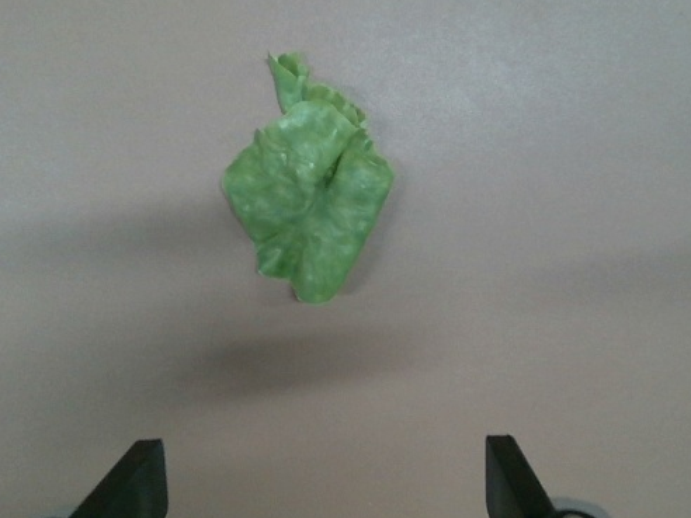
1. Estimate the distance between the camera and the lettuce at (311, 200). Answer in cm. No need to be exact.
Estimated at 30 centimeters.
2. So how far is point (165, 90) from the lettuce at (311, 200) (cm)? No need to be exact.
Looks like 11 centimeters.
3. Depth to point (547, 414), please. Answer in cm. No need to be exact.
That's 36 centimeters.
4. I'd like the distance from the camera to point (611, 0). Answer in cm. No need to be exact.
Point (611, 0) sits about 30 centimeters away.
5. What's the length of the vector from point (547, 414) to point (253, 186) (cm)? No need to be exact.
About 24 centimeters, straight-line.
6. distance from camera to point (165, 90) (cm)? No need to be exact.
31 centimeters or so.
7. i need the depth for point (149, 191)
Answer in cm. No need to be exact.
Close to 33 centimeters.
